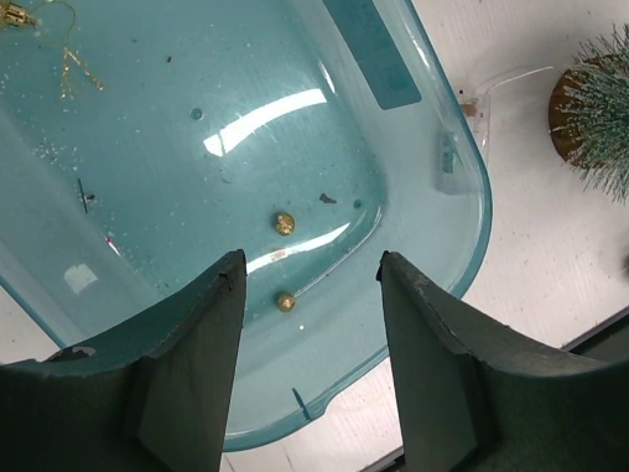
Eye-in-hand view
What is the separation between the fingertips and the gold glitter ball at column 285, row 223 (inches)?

7.6

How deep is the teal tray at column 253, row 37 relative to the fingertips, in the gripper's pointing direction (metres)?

0.210

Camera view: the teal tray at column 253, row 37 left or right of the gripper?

left

